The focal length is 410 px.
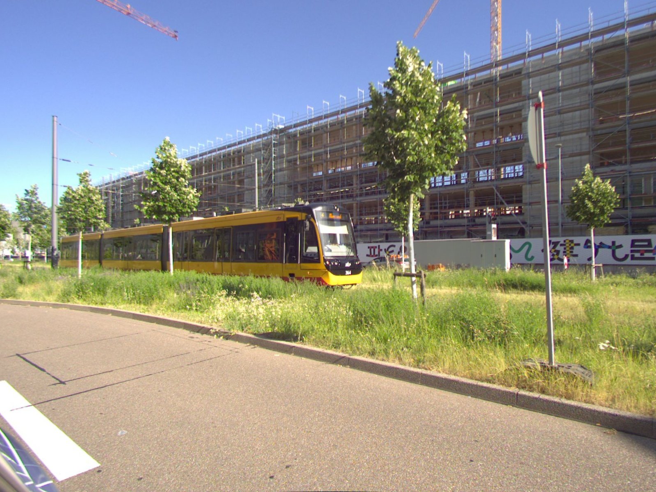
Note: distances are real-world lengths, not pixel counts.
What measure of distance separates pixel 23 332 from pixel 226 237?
11345mm

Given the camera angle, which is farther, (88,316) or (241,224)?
(241,224)

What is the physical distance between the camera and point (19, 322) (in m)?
8.92

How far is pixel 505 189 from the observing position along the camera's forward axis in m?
42.4

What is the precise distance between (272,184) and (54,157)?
37.4 meters

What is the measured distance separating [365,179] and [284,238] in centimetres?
4235

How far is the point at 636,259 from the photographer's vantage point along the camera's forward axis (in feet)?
91.6

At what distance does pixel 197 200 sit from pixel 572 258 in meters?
28.4

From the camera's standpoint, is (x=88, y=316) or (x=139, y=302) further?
(x=139, y=302)

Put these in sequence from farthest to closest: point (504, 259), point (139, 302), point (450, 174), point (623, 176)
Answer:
point (623, 176) → point (504, 259) → point (139, 302) → point (450, 174)

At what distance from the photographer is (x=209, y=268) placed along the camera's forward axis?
64.7 feet

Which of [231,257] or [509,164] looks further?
[509,164]

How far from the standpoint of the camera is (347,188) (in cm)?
6158

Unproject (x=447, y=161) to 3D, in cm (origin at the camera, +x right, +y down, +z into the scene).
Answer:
(232, -160, 792)

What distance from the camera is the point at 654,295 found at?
13.8m

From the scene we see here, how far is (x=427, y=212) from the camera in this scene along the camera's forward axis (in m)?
45.3

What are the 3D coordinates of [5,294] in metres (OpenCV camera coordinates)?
(-9.62, 1.42, 12.42)

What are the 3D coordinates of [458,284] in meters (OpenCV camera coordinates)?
(5.59, 1.61, 17.33)

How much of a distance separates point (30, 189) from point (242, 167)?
137ft

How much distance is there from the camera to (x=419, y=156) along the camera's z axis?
7374 millimetres

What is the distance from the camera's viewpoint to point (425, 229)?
4539 centimetres

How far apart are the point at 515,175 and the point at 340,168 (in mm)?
26001

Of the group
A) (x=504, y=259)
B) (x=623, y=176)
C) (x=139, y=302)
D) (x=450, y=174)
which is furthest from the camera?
(x=623, y=176)
